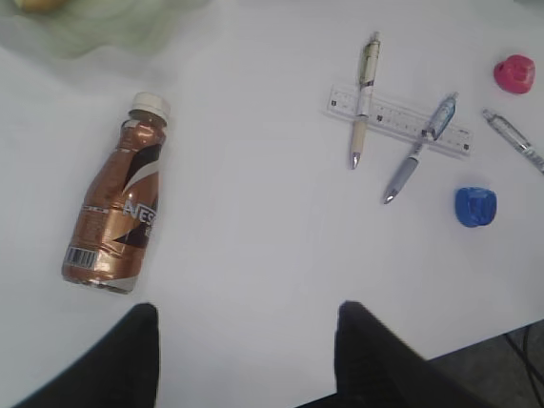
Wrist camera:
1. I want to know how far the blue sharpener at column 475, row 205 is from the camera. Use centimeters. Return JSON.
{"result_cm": 46.9}
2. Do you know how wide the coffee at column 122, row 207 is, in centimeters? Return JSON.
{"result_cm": 5.3}
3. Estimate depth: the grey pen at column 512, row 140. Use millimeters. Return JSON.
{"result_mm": 504}
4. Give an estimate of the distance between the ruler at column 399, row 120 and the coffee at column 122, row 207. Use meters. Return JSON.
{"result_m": 0.293}
